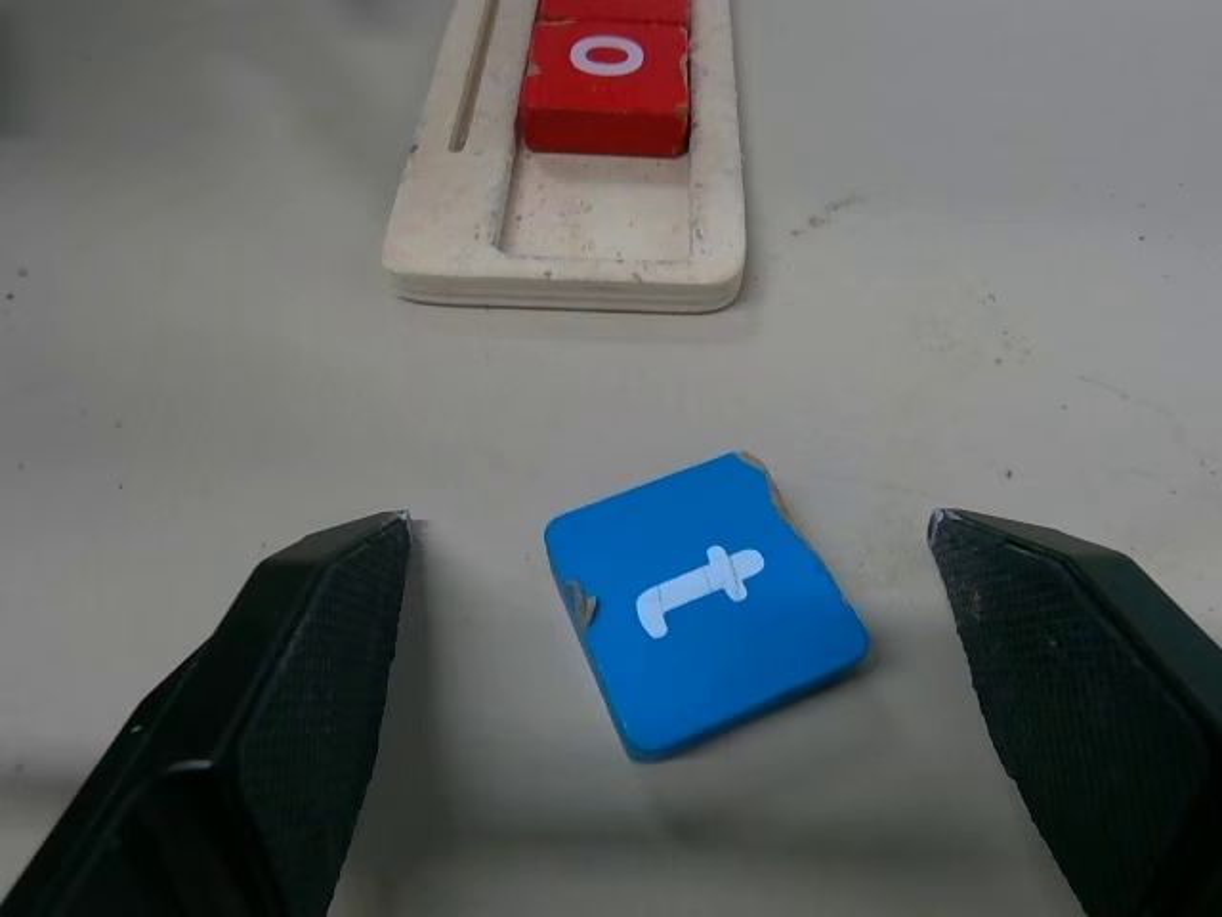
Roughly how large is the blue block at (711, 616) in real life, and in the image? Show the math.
Actual size ≈ 3.2 cm
Endpoints: (650, 483), (757, 714)
Size in the image = sqrt((757 - 650)^2 + (714 - 483)^2) = 255 px
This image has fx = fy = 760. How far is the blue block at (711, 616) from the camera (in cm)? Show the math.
Distance = focal length * actual size / size in the image = 760 * 3.2 / 255 = 9.5 cm
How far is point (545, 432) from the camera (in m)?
0.11
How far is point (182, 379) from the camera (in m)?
0.11
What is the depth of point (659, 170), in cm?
13.7
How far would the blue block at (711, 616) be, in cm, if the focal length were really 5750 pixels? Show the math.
Distance = focal length * actual size / size in the image = 5750 * 3.2 / 255 = 72.2 cm
